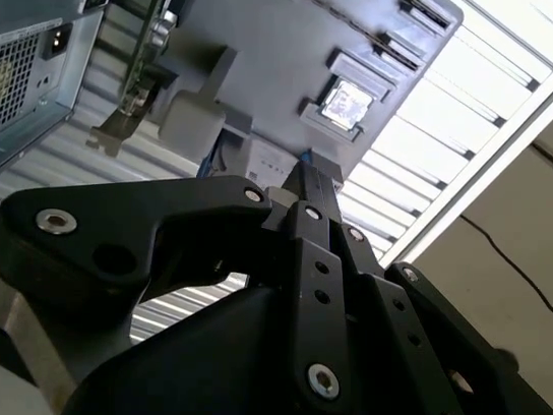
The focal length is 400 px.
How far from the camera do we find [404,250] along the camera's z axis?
449 mm

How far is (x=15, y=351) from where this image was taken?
0.076 m

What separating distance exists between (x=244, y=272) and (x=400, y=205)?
332 mm

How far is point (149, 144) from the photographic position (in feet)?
1.247

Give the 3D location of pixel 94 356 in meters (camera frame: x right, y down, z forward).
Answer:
(-0.029, 0.024, 0.065)

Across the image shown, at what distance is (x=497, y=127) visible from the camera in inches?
14.18

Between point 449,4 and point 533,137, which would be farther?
point 533,137

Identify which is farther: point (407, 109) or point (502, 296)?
point (502, 296)

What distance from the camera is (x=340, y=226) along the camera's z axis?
0.407ft

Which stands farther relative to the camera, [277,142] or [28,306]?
[277,142]

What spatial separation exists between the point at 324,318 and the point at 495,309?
1.838 m

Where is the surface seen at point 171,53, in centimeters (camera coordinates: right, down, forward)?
(-8.5, -12.5, 32.5)

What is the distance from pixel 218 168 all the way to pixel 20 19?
13.9 cm

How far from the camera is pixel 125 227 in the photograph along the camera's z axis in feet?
0.254

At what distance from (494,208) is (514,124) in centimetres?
112.5

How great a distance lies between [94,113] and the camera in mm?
364

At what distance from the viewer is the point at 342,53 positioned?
12.30 inches

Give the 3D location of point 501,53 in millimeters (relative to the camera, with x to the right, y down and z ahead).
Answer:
(188, -129, 323)

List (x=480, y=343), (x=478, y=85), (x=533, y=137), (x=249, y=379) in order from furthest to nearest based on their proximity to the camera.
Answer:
(x=533, y=137), (x=478, y=85), (x=480, y=343), (x=249, y=379)

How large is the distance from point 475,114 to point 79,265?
0.370m

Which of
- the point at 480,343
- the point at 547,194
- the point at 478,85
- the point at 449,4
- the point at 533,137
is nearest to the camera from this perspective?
the point at 480,343

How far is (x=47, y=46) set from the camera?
281 millimetres

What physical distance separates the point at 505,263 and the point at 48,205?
1.688 m
